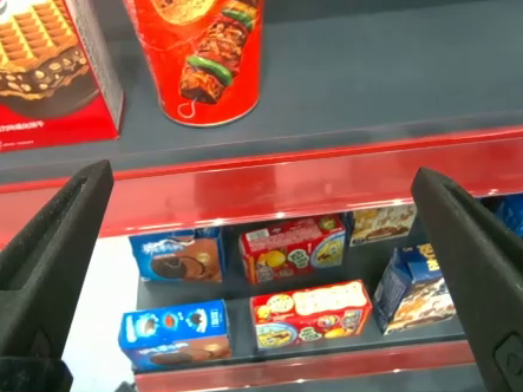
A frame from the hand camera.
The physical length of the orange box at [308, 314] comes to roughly 5.6 inches.
